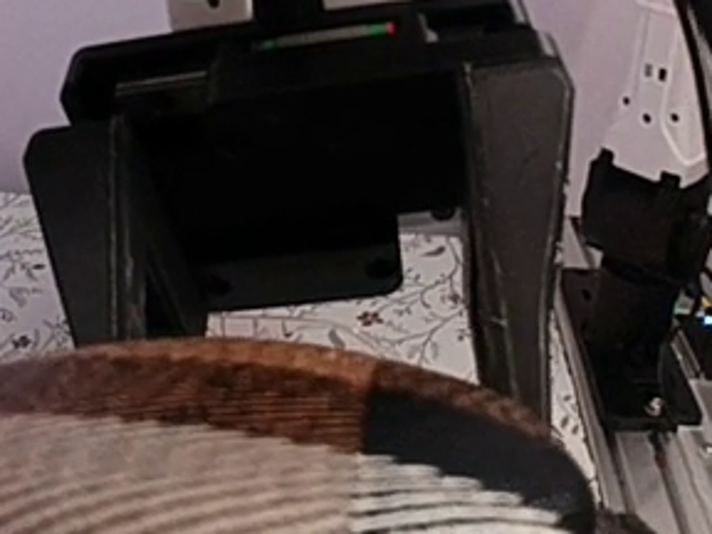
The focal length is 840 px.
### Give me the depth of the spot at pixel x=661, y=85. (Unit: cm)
Around 47.4 cm.

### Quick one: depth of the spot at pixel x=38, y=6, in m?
Roughly 0.715 m.

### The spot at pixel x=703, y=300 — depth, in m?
It's roughly 0.633 m from the lens.

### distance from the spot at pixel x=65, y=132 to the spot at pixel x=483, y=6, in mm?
Somewhere around 89 mm.

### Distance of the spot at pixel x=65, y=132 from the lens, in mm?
I'd say 160 mm.

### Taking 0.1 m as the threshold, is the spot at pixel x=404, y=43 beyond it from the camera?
yes

